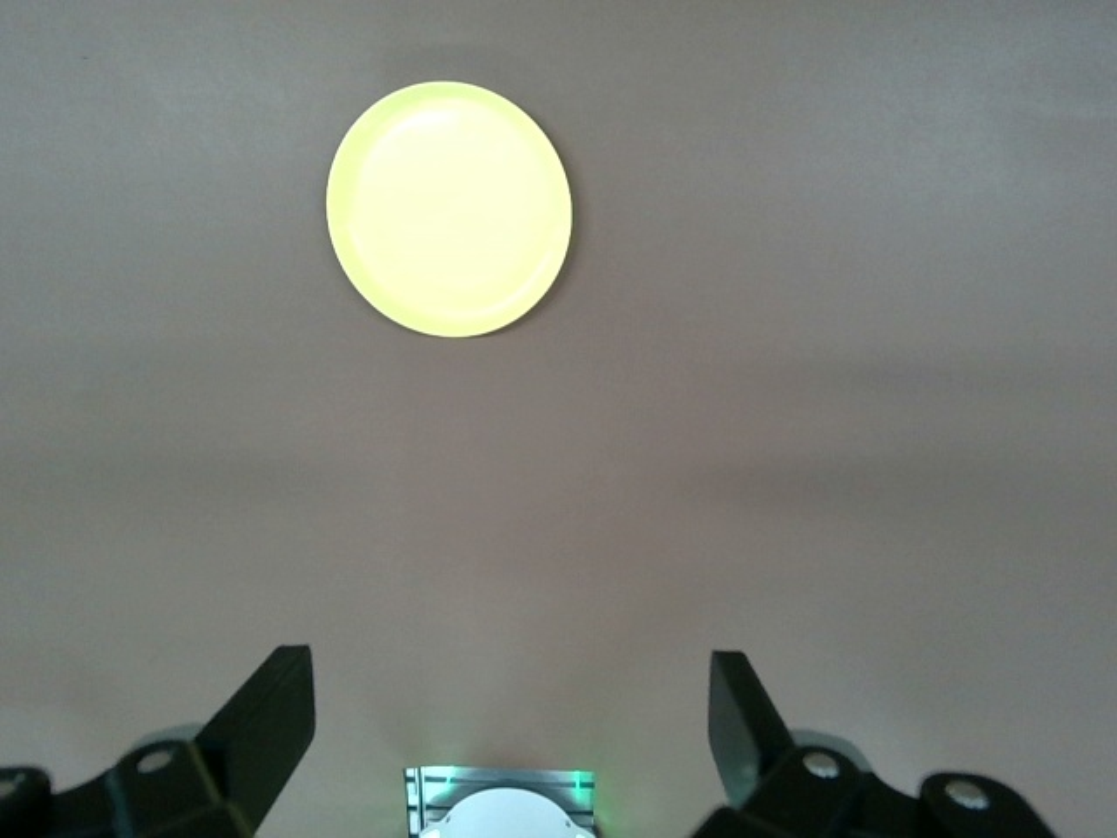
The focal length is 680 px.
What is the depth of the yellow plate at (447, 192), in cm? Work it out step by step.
Real size ~ 18.7 cm
Opposite edges: (359, 119), (539, 299)
Size in the image = sqrt((539 - 359)**2 + (299 - 119)**2) = 255 px
Depth = focal length * real size / size in the image = 680 * 18.7 / 255 = 49.9 cm
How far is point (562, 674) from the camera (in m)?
0.66
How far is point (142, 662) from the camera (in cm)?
66.0
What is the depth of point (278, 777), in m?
0.13
